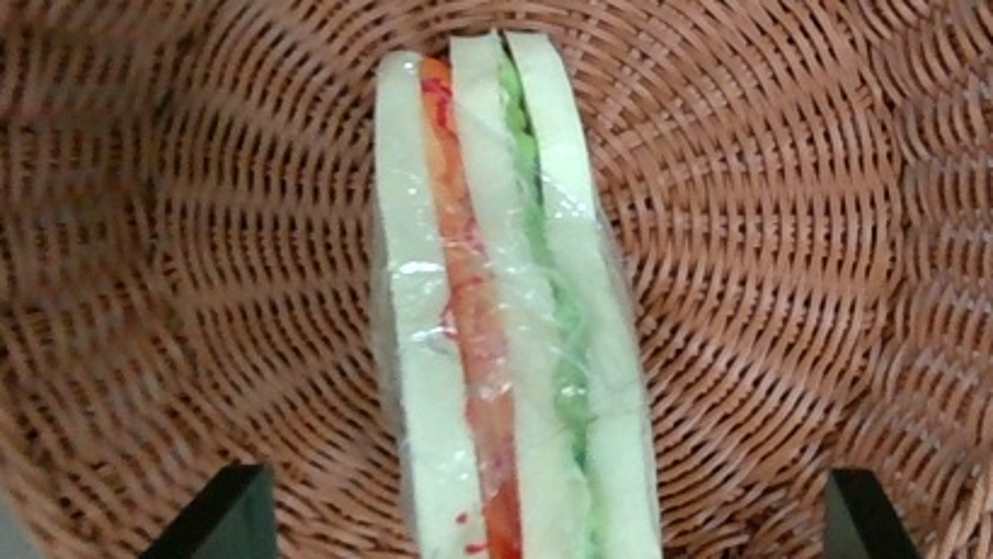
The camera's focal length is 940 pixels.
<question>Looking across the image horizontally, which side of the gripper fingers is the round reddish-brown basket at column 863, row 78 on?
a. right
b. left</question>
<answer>a</answer>
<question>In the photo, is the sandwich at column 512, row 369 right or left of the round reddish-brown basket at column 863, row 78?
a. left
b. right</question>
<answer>a</answer>
